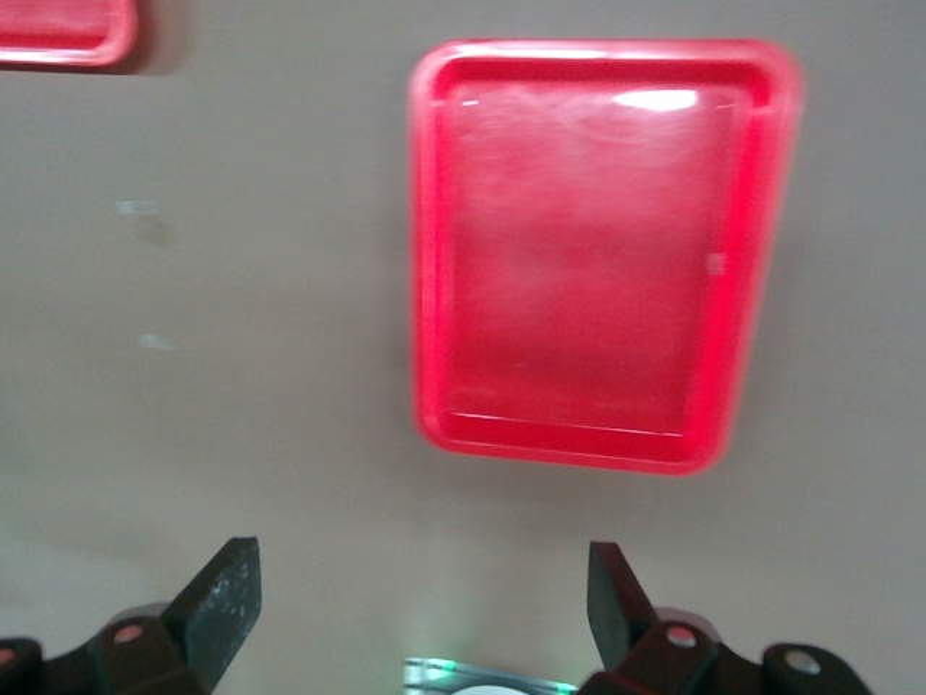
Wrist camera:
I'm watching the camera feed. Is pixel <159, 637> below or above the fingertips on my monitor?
Below

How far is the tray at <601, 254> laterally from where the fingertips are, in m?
0.124 m right

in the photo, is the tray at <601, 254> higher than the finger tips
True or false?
True

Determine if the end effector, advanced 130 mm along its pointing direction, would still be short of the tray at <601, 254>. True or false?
True

